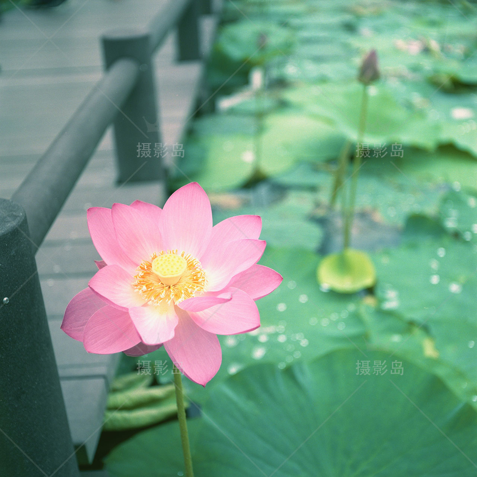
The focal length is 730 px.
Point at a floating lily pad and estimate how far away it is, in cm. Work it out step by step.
Pixel: (241, 146)
Edges: (180, 161), (338, 133)
Size in pixels = √((338 - 180)² + (161 - 133)²) = 160 px
True size ≈ 36.3 cm
Depth = focal length · true size / size in pixels = 730 · 36.3 / 160 = 165.6 cm
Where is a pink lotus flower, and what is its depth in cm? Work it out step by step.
Pixel: (171, 282)
Edges: (65, 312), (261, 255)
Size in pixels = √((261 - 65)² + (312 - 255)²) = 204 px
True size ≈ 18.3 cm
Depth = focal length · true size / size in pixels = 730 · 18.3 / 204 = 65.5 cm
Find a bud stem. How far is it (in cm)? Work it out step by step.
Pixel: (356, 168)
Edges: (344, 249), (366, 86)
Size in pixels = √((366 - 344)² + (249 - 86)²) = 164 px
True size ≈ 28.0 cm
Depth = focal length · true size / size in pixels = 730 · 28.0 / 164 = 124.6 cm
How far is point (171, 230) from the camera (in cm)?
68.0
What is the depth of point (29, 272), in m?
0.69
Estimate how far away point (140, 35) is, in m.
1.22
